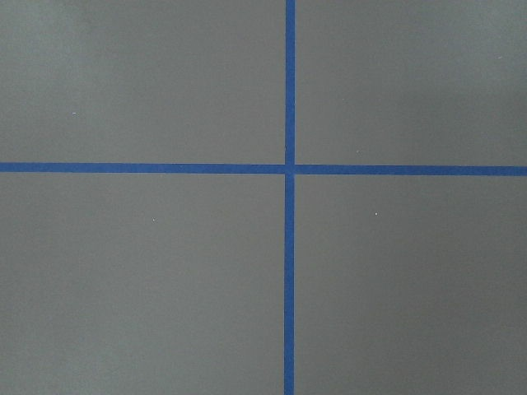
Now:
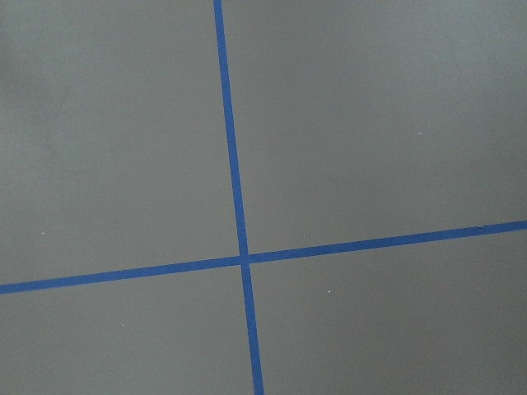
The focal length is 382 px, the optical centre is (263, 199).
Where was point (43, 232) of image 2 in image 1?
[75, 112]
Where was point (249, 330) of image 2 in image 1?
[285, 242]
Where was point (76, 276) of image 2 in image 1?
[107, 164]
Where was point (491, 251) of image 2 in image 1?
out of view
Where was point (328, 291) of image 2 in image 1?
[375, 214]
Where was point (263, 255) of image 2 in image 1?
[310, 167]
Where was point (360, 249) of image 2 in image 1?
[415, 174]
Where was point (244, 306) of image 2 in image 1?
[284, 217]
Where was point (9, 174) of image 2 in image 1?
[42, 44]
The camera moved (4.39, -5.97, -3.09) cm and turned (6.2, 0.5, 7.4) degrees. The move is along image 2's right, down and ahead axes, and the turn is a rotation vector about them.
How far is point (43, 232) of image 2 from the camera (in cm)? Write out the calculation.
Match in image 1: (75, 112)
Lens distortion: small
Corrected for the turn = (75, 112) rotated by (-6.2, -0.5, -7.4) degrees = (67, 179)
Shift in y = 179 − 232 = -53 px
Pixels from centre = 179 − 199 = -20 px
Depth = (focal length × move down − pixels from centre × move ahead) ÷ shift = (382 × (-5.97) − (-20) × (-3.09)) ÷ (-53) = (-2280.54 − 61.8) ÷ (-53) = -2342.34 ÷ (-53) = 44.2 cm
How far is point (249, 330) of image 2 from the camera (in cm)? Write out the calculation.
Match in image 1: (285, 242)
Lens distortion: small
Corrected for the turn = (285, 242) rotated by (-6.2, -0.5, -7.4) degrees = (290, 281)
Shift in y = 281 − 330 = -49 px
Pixels from centre = 281 − 199 = 82 px
Depth = (focal length × move down − pixels from centre × move ahead) ÷ shift = (382 × (-5.97) − 82 × (-3.09)) ÷ (-49) = (-2280.54 − (-253.38)) ÷ (-49) = -2027.16 ÷ (-49) = 41.4 cm
